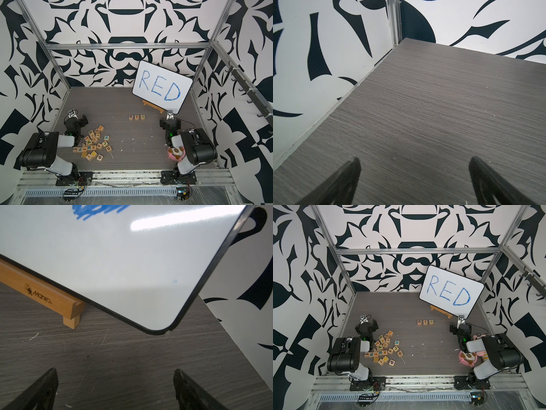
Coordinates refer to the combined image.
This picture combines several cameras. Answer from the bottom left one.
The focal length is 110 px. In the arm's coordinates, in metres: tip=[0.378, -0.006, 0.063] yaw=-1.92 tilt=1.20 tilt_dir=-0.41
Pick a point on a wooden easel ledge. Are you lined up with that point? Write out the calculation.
Wooden easel ledge: pixel (14, 276)
Where the gripper would land if lowered straight down: (113, 386)
Gap right in the picture ~ -0.132 m
Gap up in the picture ~ 0.094 m
Picture right, in the arm's axes = (cos(yaw), sin(yaw)) = (cos(-1.92), sin(-1.92)) = (-0.342, -0.940)
Picture up, in the arm's axes = (-sin(yaw), cos(yaw)) = (0.940, -0.342)
Move = gap right * picture right + gap up * picture up = -0.132 * (-0.342, -0.940) + 0.094 * (0.940, -0.342) = (0.134, 0.092) m
Target = tip + move = (0.378, -0.006) + (0.134, 0.092) = (0.512, 0.086) m
Length of the move = sqrt(0.134**2 + 0.092**2) = 0.163 m
Lined up (within 0.02 m)? 0.163 >= 0.02, so no
